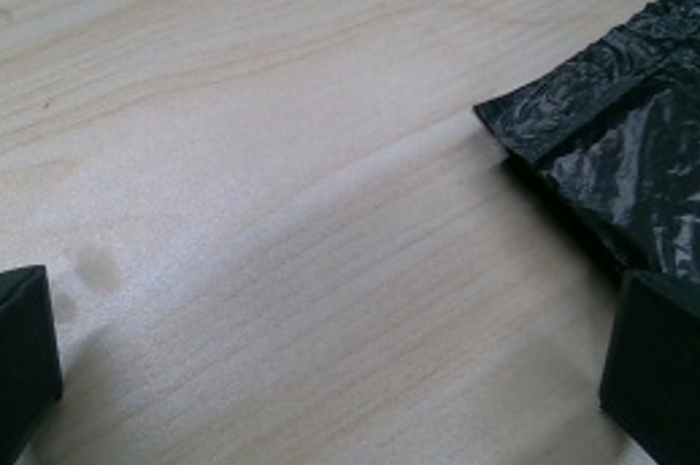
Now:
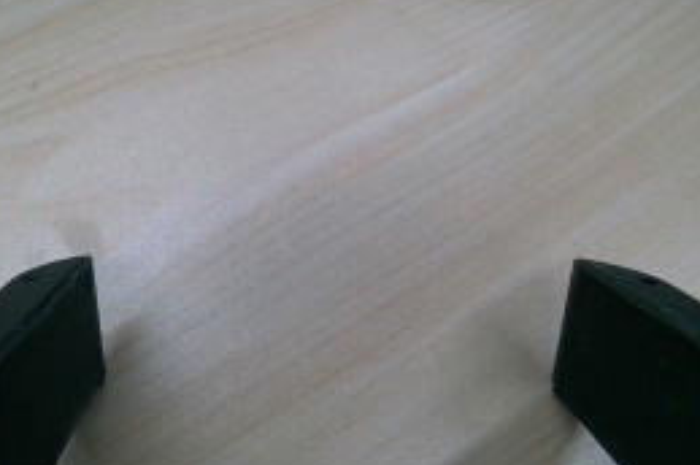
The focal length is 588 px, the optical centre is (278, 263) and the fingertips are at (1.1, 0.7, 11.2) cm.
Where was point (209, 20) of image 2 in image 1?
[231, 38]
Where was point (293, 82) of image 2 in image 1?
[319, 104]
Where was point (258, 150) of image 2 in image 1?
[282, 175]
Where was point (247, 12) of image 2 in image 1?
[270, 30]
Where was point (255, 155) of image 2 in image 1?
[279, 181]
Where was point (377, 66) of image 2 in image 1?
[406, 88]
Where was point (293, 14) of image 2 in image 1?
[318, 34]
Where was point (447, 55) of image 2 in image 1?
[480, 78]
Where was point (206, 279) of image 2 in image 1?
[226, 313]
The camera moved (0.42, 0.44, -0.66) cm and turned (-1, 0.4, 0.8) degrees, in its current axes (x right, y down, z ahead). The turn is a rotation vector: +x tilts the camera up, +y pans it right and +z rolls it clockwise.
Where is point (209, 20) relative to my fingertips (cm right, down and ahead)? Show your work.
Match in image 1: (231, 38)
Lens distortion: small
Without the rotation = (231, 38) rotated by (1, -0.4, -0.8) degrees = (223, 27)
Disparity in x = 223 - 209 = 14 px
Pixels from centre = 223 - 278 = -55 px
Depth = (focal length × move right - pixels from centre × move ahead) / disparity = (588 × 0.42 - (-55) × (-0.66)) / 14 = (246.96 - 36.3) / 14 = 210.66 / 14 = 15.0 cm
Right of the camera = (x - centre x) × depth / focal length = (209 - 278) × 15.0 / 588 = -1.8 cm
Down from the camera = (y - centre y) × depth / focal length = (20 - 263) × 15.0 / 588 = -6.2 cm
From the fingertips = (right, down, depth) - fingertips = (-1.8, -6.2, 15.0) - (1.1, 0.7, 11.2) = (-2.9, -6.9, 3.8) cm
Between the fingers? no
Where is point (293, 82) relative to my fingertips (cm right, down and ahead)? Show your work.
Match in image 1: (319, 104)
Lens distortion: small
Without the rotation = (319, 104) rotated by (1, -0.4, -0.8) degrees = (313, 92)
Disparity in x = 313 - 293 = 20 px
Pixels from centre = 313 - 278 = 35 px
Depth = (focal length × move right - pixels from centre × move ahead) / disparity = (588 × 0.42 - 35 × (-0.66)) / 20 = (246.96 - (-23.1)) / 20 = 270.06 / 20 = 13.5 cm
Right of the camera = (x - centre x) × depth / focal length = (293 - 278) × 13.5 / 588 = 0.3 cm
Down from the camera = (y - centre y) × depth / focal length = (82 - 263) × 13.5 / 588 = -4.2 cm
From the fingertips = (right, down, depth) - fingertips = (0.3, -4.2, 13.5) - (1.1, 0.7, 11.2) = (-0.8, -4.9, 2.3) cm
Between the fingers? no
